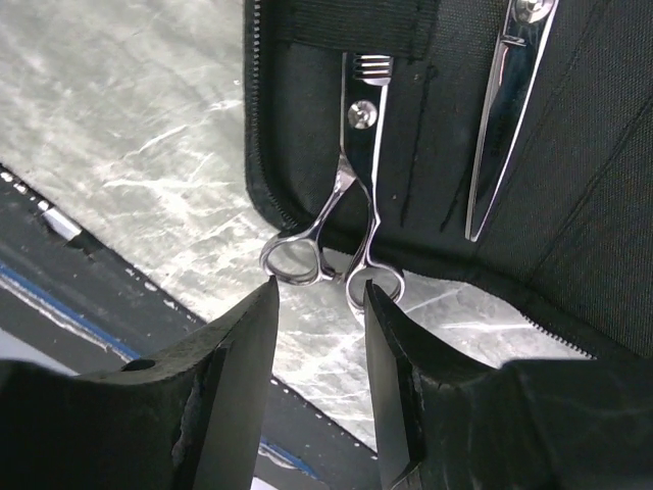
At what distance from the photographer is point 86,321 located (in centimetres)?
22.2

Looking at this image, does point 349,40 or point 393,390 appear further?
point 349,40

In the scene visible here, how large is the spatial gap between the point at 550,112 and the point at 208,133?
10.8cm

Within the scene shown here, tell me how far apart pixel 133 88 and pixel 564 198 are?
0.147m

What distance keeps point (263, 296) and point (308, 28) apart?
79mm

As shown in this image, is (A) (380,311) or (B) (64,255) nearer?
(A) (380,311)

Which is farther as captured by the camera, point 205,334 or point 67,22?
point 67,22

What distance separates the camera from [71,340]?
0.232 m

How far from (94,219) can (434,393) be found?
175 mm

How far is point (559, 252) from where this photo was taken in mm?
146

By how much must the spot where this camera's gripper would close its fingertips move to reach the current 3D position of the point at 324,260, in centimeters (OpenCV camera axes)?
(0.2, -1.1, 1.3)

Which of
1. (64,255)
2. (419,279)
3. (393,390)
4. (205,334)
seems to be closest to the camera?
(393,390)

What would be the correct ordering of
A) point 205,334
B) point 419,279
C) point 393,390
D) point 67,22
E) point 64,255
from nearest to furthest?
point 393,390, point 205,334, point 67,22, point 419,279, point 64,255

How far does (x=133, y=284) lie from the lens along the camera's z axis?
19.6cm

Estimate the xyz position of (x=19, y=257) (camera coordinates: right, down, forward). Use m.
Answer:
(-0.155, 0.007, 0.196)

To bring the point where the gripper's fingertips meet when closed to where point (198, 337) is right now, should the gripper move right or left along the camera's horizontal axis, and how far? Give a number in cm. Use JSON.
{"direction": "left", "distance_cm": 2.6}

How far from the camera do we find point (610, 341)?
0.530 feet

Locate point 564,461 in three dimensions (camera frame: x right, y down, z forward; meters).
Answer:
(0.017, 0.016, 0.029)

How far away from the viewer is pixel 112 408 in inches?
1.81

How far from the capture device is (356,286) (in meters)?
0.166

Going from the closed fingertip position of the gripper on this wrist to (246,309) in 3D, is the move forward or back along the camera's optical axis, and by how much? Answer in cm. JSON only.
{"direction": "back", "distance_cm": 3.7}

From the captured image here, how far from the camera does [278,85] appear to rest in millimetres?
122

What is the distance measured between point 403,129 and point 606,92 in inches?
2.21

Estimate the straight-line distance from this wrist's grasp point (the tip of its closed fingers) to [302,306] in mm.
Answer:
42

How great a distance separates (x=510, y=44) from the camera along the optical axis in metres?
0.106

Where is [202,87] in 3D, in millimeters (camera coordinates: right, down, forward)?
(-42, -50, 127)

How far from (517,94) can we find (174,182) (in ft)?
0.399
